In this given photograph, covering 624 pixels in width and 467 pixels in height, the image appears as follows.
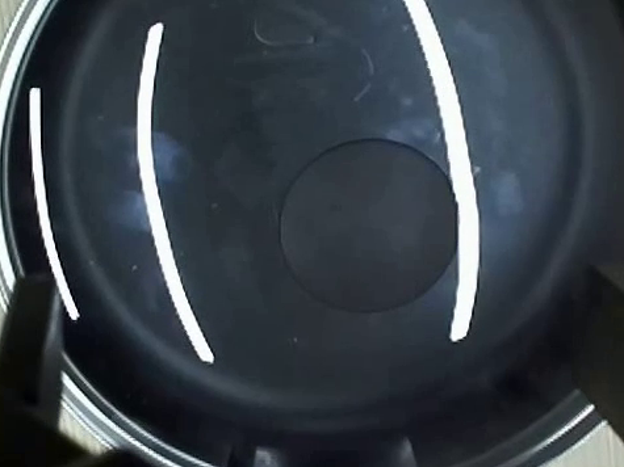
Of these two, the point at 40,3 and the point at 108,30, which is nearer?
the point at 40,3

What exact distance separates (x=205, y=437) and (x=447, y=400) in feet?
0.368

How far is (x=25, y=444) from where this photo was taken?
10.3 centimetres

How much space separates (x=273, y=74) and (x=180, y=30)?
0.044 m

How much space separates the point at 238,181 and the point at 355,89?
0.210 feet

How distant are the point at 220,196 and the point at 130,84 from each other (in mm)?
63

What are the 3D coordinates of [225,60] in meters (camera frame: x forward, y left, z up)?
(0.410, 0.037, 0.074)

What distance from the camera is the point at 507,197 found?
17.35 inches

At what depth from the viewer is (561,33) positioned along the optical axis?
1.386 ft

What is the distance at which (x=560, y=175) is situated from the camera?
0.441m

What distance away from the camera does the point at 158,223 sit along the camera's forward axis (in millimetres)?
425

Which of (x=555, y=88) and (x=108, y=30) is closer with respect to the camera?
(x=108, y=30)

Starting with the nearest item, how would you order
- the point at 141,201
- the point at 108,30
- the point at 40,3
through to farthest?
the point at 40,3 → the point at 108,30 → the point at 141,201

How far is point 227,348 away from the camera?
1.455 ft

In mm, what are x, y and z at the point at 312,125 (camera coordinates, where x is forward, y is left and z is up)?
(421, 1, 47)

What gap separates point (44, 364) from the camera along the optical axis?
12.5 centimetres

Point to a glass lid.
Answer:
(289, 68)

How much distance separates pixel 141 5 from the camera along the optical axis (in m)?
0.396
